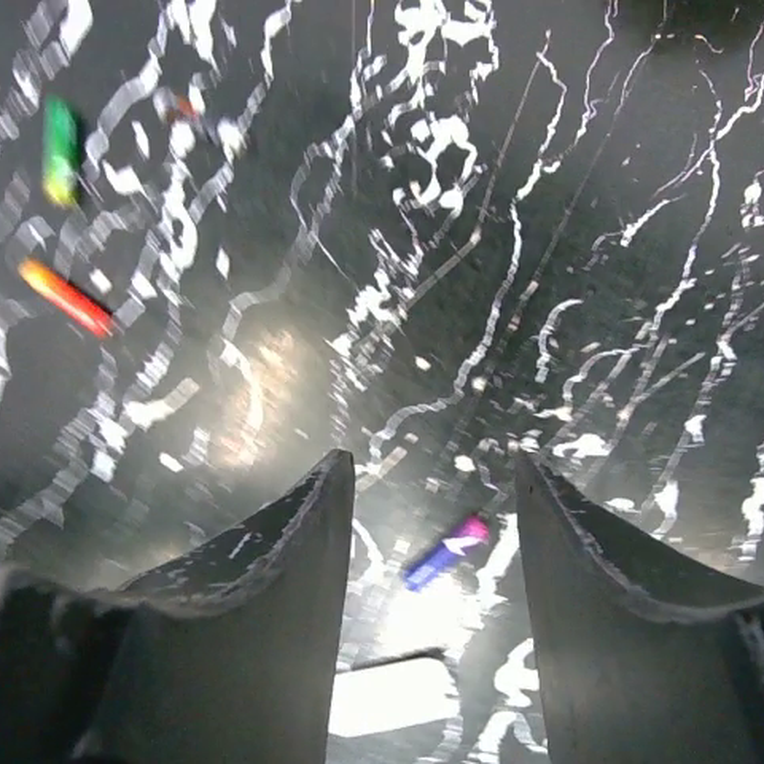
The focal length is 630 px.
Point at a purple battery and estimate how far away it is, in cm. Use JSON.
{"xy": [471, 534], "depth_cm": 27.7}
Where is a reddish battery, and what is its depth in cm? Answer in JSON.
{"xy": [46, 282], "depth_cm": 28.2}
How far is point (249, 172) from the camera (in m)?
0.28
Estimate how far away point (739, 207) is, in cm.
27.0
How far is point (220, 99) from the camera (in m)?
0.28
